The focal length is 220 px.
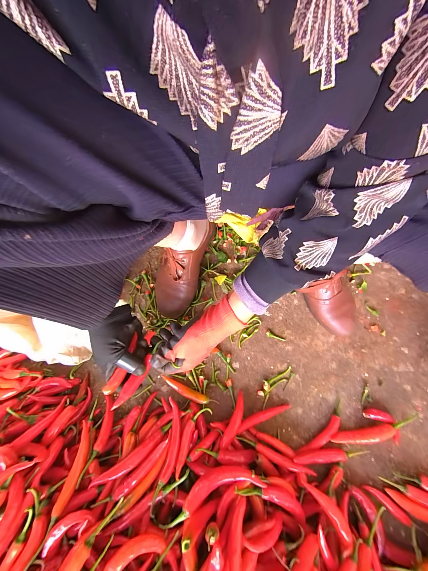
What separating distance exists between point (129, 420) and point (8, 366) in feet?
0.884

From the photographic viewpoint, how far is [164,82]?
0.419 ft

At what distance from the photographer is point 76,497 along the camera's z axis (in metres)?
0.317

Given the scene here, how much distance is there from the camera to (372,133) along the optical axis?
161 mm

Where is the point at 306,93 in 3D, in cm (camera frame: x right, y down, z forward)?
(5.3, -11.0, 12.4)

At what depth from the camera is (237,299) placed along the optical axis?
292 mm

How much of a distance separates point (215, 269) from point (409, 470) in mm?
489

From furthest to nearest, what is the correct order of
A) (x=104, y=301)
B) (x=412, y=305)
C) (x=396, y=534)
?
1. (x=412, y=305)
2. (x=396, y=534)
3. (x=104, y=301)

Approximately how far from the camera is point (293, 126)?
0.138 meters

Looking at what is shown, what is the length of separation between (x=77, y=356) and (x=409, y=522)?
60.0cm

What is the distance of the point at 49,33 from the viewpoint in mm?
102

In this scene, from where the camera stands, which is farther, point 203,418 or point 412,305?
point 412,305

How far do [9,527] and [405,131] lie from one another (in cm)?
59.2

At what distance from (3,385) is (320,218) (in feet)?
1.834

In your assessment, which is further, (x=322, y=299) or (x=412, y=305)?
(x=412, y=305)

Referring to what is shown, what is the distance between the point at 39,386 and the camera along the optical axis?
39.7 centimetres

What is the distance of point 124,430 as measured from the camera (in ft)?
1.207

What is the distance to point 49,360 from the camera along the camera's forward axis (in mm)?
373

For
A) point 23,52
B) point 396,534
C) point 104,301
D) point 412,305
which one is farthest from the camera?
point 412,305

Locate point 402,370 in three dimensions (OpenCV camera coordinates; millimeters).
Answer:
(356, 159, 407)

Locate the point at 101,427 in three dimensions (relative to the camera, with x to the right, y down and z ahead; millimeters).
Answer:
(-192, 243, 370)
